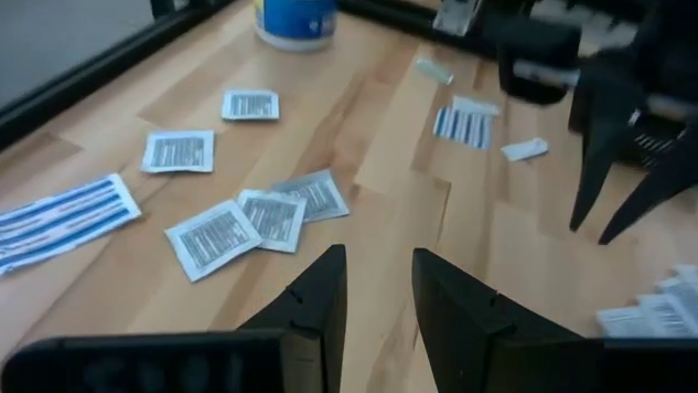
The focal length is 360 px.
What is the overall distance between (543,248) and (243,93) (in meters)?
0.330

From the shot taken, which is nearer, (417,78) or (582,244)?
(582,244)

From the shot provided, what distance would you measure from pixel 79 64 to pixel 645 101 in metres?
0.455

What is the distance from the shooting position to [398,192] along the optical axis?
1.071ft

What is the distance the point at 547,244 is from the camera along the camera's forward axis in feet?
1.027

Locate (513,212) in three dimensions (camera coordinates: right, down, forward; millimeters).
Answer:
(154, 15, 332)

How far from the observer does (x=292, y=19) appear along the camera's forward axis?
417 millimetres

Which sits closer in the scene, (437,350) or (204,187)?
(437,350)

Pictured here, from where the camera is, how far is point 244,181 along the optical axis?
0.307 metres

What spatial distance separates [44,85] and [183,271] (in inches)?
9.01

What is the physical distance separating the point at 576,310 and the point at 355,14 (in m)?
0.482

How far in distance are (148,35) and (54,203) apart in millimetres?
227

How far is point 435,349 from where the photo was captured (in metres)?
0.085

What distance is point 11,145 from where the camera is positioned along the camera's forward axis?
294 millimetres

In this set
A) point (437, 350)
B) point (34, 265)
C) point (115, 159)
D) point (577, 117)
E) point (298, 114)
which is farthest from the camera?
point (298, 114)

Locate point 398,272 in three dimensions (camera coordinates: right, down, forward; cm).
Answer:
(3.8, 5.8, 27.4)

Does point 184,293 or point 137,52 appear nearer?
point 184,293

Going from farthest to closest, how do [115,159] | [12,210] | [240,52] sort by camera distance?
[240,52], [115,159], [12,210]

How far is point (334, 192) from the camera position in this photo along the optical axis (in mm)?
313

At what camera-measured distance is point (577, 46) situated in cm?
20.4

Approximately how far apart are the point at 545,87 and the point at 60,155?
1.238 ft

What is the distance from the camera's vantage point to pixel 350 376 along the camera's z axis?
0.221m

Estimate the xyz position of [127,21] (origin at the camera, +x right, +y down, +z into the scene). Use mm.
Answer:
(-290, -229, 467)
